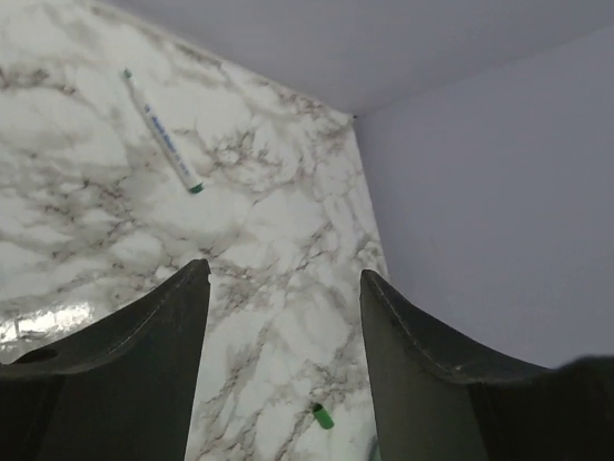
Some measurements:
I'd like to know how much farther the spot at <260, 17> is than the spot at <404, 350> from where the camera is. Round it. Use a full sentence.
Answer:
The additional distance from the camera to the spot at <260, 17>, beyond the spot at <404, 350>, is 34 centimeters.
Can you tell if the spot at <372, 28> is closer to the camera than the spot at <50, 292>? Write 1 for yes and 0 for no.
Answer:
0
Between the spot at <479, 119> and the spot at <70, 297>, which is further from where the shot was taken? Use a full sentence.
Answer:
Of the pair the spot at <70, 297> and the spot at <479, 119>, the one farther out is the spot at <479, 119>.
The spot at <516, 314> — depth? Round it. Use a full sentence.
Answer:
In this image, the depth of the spot at <516, 314> is roughly 71 centimeters.
